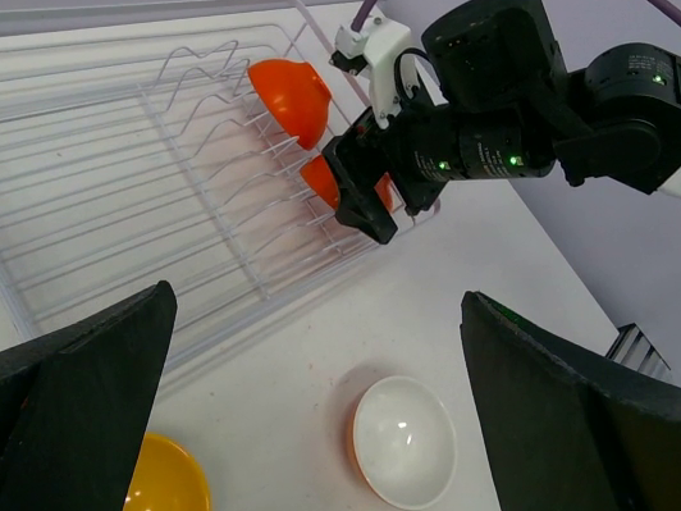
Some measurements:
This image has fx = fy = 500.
Estimate the camera's range to pixel column 306, row 333. Answer in inches. Approximately 20.6 inches.
how far is it pixel column 306, row 333 to pixel column 86, row 420
Answer in inches. They're about 16.8 inches apart.
Which is farther from the spot the photo was taken from, pixel column 228, row 482 or pixel column 534, row 340? Farther: pixel column 228, row 482
Is pixel column 444, row 172 more in the foreground than pixel column 86, row 420? Yes or no? No.
